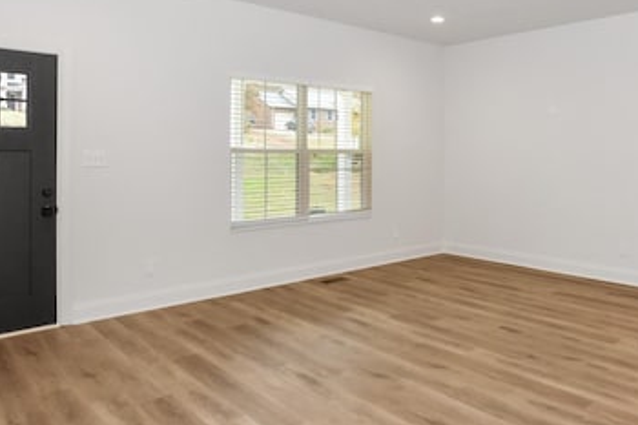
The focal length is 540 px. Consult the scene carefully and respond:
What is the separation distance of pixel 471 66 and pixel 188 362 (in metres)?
5.08

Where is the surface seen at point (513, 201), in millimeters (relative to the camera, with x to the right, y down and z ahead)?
(2405, -143, 6510)

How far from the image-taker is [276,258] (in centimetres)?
579

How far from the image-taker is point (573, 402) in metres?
2.96

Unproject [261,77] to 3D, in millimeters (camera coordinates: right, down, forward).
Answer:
(-565, -1379, 5474)

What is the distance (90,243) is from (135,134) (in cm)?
97

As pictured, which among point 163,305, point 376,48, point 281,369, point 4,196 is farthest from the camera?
point 376,48

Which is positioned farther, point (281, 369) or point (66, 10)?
point (66, 10)

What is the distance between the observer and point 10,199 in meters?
4.28

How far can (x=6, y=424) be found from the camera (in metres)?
3.01

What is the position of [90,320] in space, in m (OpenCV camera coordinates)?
(-1.80, 0.83, 4.65)

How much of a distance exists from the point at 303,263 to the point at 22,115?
2977 mm

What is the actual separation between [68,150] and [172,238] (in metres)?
1.15

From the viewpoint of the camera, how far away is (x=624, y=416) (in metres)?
2.77

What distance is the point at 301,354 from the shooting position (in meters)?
3.84

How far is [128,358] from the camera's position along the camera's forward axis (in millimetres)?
3845

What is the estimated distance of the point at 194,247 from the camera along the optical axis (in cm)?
520

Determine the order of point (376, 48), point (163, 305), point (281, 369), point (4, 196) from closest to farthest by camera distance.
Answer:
point (281, 369)
point (4, 196)
point (163, 305)
point (376, 48)

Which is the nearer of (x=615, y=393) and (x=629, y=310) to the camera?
(x=615, y=393)

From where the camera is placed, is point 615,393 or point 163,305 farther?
point 163,305

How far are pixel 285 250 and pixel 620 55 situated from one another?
4124mm

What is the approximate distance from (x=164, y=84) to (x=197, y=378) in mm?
2631

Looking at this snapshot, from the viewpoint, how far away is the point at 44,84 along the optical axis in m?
4.33
